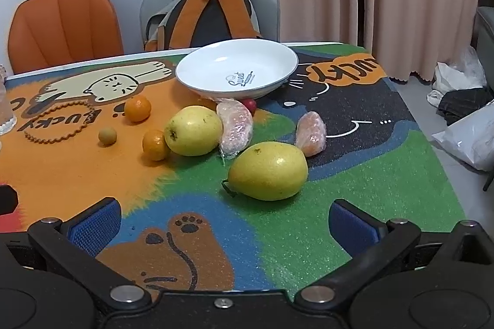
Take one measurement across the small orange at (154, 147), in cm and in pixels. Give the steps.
Physical size ~ 4.1 cm
Opposite edges: (148, 130), (159, 161)
Apparent size = sqrt((159 - 148)**2 + (161 - 130)**2) = 33 px
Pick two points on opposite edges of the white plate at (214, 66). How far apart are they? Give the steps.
Physical size ~ 20.0 cm
Opposite edges: (174, 71), (296, 67)
Apparent size = sqrt((296 - 174)**2 + (71 - 67)**2) = 122 px
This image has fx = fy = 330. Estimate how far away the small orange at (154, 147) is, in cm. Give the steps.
Distance from the camera = focal length * physical size / apparent size = 330 * 4.1 / 33 = 41.0 cm
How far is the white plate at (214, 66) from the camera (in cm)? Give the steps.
Distance from the camera = focal length * physical size / apparent size = 330 * 20.0 / 122 = 54.1 cm
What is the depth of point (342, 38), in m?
1.718
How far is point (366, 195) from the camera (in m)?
0.321
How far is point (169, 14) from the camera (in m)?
0.984
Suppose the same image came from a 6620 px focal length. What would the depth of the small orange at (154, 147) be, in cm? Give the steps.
Distance from the camera = focal length * physical size / apparent size = 6620 * 4.1 / 33 = 822.5 cm
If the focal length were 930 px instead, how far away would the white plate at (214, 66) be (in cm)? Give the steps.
Distance from the camera = focal length * physical size / apparent size = 930 * 20.0 / 122 = 152.5 cm
